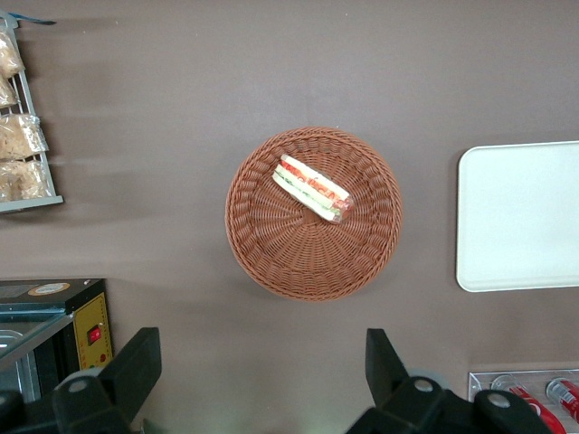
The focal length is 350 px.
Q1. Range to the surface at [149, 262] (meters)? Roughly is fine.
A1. About 0.65 meters.

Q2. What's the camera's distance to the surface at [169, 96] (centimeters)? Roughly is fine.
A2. About 60 centimeters.

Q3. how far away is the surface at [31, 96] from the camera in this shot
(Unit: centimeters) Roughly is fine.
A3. About 61 centimeters.

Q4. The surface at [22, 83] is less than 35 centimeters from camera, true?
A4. No.

